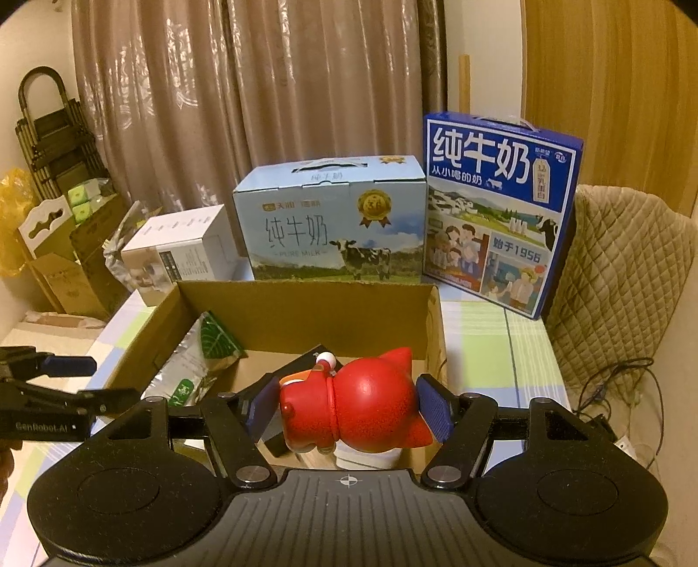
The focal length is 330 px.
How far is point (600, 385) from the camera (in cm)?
62.3
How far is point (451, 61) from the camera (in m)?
0.86
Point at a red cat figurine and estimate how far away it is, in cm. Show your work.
Pixel: (367, 406)
Endpoints: (280, 407), (417, 398)
Apparent span = sqrt((417 - 280)**2 + (407 - 398)**2) = 137 px
Real span ~ 5.4 cm
Depth = focal length * real span / apparent span = 330 * 5.4 / 137 = 13.0 cm
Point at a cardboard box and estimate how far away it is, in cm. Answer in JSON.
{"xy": [185, 244], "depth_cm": 48.4}
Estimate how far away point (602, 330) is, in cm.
55.2
